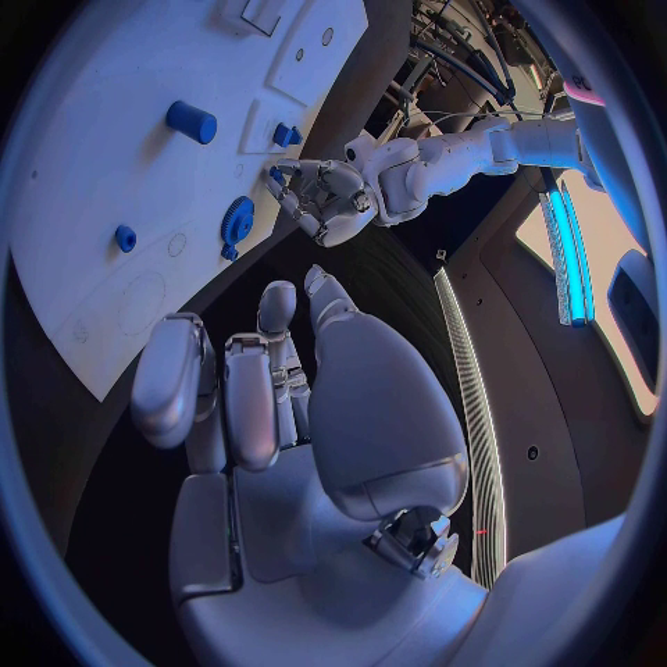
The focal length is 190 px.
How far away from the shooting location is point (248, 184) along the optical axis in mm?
216

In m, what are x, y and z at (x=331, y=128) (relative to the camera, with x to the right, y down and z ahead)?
(0.007, -0.375, 0.330)

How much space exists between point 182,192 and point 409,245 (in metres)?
3.021

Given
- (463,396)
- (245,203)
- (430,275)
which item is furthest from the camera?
(430,275)

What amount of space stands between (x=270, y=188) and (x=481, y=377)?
2251mm

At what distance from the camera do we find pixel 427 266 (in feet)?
9.153

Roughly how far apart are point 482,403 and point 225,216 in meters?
2.199

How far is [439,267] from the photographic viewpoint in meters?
2.789

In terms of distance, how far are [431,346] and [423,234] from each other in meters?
1.691

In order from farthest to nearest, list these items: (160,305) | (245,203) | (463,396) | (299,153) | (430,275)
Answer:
(430,275) → (463,396) → (299,153) → (245,203) → (160,305)

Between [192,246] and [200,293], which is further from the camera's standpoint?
[200,293]

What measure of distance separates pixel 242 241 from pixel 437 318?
2.309 meters

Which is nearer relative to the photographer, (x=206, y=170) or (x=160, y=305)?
(x=206, y=170)

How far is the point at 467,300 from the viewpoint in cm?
211.3

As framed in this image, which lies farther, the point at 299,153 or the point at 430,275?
the point at 430,275

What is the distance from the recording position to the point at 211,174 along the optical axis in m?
0.147

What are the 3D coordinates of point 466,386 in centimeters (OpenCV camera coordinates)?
(149.5, 47.2, 166.9)

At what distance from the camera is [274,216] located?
36.4 cm

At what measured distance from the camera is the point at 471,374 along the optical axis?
1688mm

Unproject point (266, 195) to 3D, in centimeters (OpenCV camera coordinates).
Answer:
(-10.8, -19.1, 28.0)

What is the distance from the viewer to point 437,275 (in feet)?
9.299

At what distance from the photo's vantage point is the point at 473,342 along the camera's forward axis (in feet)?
6.009

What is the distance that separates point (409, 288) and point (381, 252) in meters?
0.428
